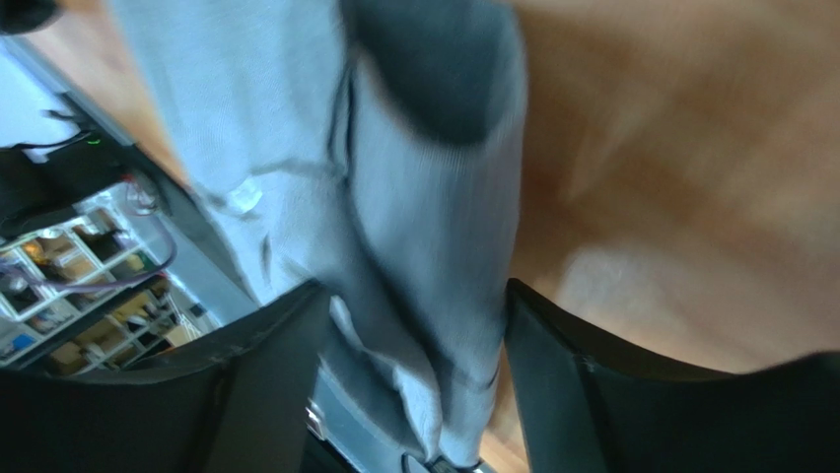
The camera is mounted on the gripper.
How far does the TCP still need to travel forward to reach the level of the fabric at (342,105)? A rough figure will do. 3 centimeters
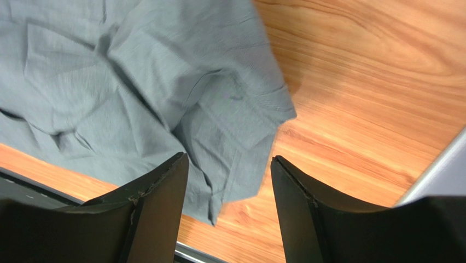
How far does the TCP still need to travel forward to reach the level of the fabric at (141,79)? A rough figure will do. 12 centimeters
